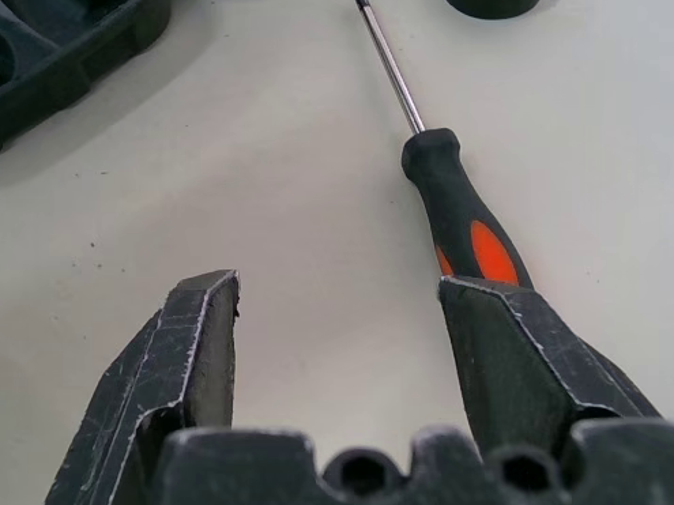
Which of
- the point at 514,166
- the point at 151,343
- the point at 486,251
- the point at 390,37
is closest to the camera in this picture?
the point at 151,343

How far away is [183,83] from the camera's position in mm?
238

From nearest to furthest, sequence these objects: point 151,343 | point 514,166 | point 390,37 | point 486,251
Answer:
point 151,343, point 486,251, point 514,166, point 390,37

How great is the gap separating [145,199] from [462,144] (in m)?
0.129

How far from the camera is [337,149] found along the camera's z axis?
223mm

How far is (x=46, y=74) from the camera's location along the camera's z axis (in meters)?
0.211

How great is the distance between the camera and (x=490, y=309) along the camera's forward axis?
0.083 m

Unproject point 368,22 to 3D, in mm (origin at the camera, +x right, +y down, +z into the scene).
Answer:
(14, -106, 254)

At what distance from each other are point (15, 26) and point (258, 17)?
0.104 meters

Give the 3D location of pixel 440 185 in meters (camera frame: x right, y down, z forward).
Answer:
(0.038, -0.024, 0.201)

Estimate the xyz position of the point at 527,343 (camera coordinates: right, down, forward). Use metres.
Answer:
(0.025, 0.012, 0.073)

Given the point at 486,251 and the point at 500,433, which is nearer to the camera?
the point at 500,433

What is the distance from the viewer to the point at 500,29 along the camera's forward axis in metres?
0.254

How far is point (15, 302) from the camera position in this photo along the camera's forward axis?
0.627 ft

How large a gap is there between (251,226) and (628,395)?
160 millimetres

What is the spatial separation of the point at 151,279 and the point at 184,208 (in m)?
0.032

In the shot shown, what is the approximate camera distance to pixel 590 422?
6.3cm

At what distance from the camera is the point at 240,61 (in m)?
0.243

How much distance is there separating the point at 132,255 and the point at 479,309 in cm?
15.2

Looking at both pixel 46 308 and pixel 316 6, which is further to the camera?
pixel 316 6

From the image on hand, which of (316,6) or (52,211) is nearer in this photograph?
(52,211)

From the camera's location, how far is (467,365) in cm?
9.5

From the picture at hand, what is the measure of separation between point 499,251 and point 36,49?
0.198 metres
